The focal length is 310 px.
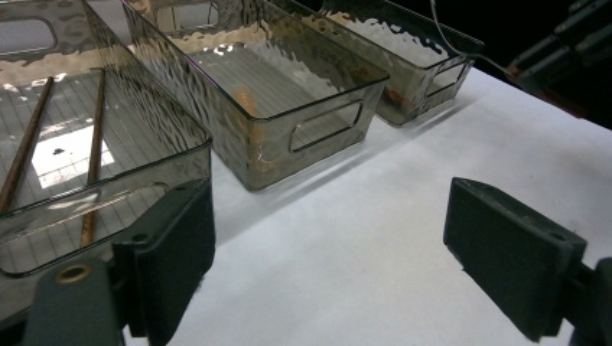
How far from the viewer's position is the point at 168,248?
2.65 inches

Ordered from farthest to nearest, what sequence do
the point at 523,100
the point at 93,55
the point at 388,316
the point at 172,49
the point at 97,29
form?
the point at 523,100
the point at 93,55
the point at 97,29
the point at 172,49
the point at 388,316

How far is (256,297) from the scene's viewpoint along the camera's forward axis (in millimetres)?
204

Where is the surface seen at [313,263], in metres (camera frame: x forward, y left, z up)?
(0.229, -0.006, -0.066)

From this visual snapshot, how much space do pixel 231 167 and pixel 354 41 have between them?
207mm

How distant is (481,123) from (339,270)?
0.996 feet

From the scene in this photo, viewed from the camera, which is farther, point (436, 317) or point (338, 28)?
point (338, 28)

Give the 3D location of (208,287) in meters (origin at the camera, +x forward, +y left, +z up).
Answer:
(0.204, 0.064, -0.075)

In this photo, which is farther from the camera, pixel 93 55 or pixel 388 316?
pixel 93 55

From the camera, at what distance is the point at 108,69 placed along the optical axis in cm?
33.6

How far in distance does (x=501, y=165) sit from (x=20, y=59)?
20.34 inches

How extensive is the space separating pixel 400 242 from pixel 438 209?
0.194 ft

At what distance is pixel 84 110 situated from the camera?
11.95 inches

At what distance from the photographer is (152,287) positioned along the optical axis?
0.06 metres

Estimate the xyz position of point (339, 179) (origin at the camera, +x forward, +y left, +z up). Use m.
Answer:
(0.294, -0.032, -0.006)

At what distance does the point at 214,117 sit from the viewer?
0.849ft

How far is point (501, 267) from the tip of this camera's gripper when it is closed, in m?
0.06

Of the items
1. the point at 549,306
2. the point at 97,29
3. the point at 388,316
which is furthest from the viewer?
the point at 97,29

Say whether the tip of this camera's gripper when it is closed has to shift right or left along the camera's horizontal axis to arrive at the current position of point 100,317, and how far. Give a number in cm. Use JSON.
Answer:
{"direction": "left", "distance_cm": 4.2}

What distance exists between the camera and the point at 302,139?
324mm

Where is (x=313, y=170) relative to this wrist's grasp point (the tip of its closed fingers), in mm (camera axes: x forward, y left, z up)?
(183, 2, 10)

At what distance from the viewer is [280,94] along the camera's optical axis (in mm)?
378

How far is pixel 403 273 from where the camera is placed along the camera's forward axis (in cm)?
23.4

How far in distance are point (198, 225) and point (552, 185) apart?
39.1 centimetres

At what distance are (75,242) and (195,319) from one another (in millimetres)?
99

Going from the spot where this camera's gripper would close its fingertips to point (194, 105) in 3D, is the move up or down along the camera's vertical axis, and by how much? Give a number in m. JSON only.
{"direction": "up", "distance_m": 0.069}
